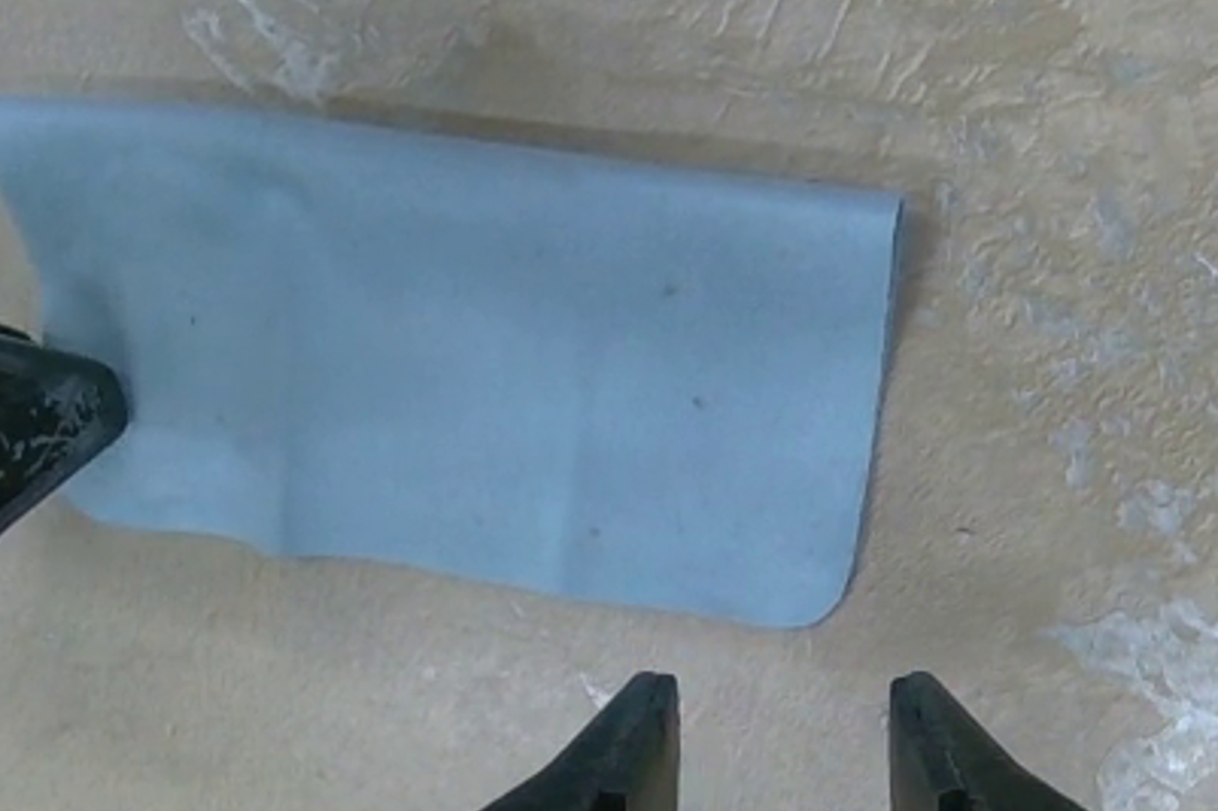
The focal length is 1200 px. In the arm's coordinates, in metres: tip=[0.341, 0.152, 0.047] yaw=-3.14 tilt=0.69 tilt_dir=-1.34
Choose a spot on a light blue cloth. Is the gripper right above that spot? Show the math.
Light blue cloth: at (551, 372)
Going straight down, the gripper lands at: (824, 629)
Error right in the image ≈ -0.040 m
Error up in the image ≈ 0.039 m
Image right, in the arm's axes = (cos(yaw), sin(yaw)) = (cos(-3.14), sin(-3.14)) = (-1.000, -0.002)
Image up, in the arm's axes = (-sin(yaw), cos(yaw)) = (0.002, -1.000)
Move = error right × image right + error up × image up = -0.040 × (-1.000, -0.002) + 0.039 × (0.002, -1.000) = (0.040, -0.039) m
New position = tip + move = (0.341, 0.152) + (0.040, -0.039) = (0.381, 0.113) m
Length of the move = √(0.040² + (-0.039)²) = 0.056 m
Lined up (within 0.02 m)? 0.056 ≥ 0.02, so no
